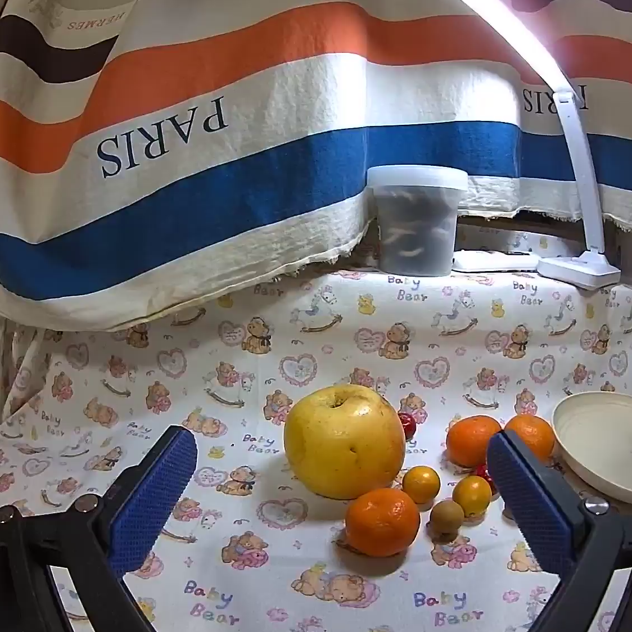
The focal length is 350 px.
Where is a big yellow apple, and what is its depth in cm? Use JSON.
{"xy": [345, 447], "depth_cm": 21.0}
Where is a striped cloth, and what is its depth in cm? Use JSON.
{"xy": [179, 122], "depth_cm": 23.9}
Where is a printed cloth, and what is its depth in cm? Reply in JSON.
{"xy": [245, 584], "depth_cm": 15.6}
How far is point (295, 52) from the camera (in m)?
0.230
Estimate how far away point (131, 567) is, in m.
0.056
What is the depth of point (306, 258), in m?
0.292
